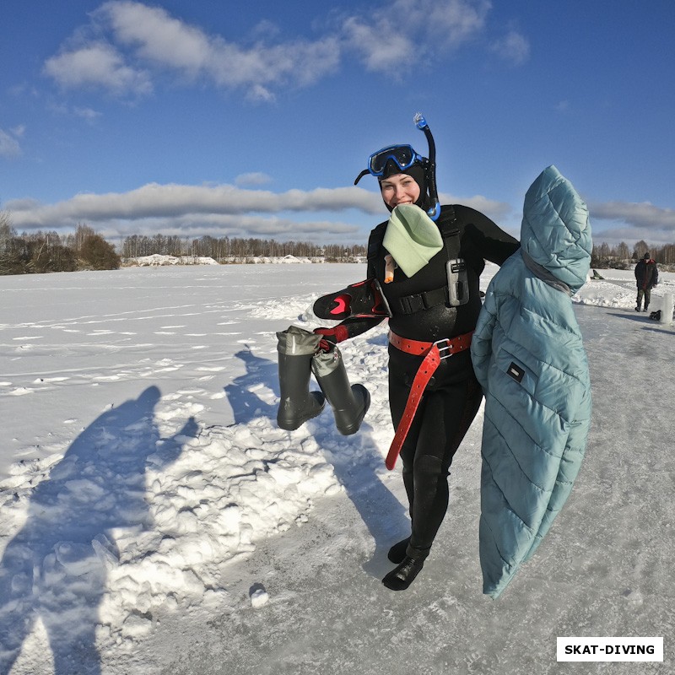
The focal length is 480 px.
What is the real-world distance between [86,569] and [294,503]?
120cm

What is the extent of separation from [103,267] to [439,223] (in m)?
46.1

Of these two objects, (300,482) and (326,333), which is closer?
(326,333)

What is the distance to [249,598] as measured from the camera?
7.49 feet

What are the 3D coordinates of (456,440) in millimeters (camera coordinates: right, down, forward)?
(597, 516, 2408)

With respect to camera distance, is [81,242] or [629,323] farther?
[81,242]

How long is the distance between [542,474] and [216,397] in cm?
370

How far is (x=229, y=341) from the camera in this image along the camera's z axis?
8188mm

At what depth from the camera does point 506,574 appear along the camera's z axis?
1955 millimetres

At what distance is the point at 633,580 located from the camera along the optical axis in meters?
2.37

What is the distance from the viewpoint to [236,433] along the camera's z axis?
3.79 metres

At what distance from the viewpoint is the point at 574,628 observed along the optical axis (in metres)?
2.09

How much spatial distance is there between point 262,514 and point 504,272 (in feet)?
6.48

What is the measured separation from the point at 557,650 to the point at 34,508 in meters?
2.75

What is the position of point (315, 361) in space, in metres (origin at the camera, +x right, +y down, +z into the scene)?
(-0.11, 0.11, 2.28)

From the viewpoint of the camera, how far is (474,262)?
239cm

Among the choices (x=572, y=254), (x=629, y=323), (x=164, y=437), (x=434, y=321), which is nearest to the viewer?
(x=572, y=254)

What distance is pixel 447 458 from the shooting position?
2352 millimetres

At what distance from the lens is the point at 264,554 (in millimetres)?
2617

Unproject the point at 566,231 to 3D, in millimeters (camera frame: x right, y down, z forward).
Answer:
(849, -393, 1787)

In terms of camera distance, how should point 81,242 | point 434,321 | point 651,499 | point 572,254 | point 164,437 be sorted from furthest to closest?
point 81,242
point 164,437
point 651,499
point 434,321
point 572,254

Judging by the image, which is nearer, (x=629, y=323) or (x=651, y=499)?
(x=651, y=499)

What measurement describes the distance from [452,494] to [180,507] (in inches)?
69.0
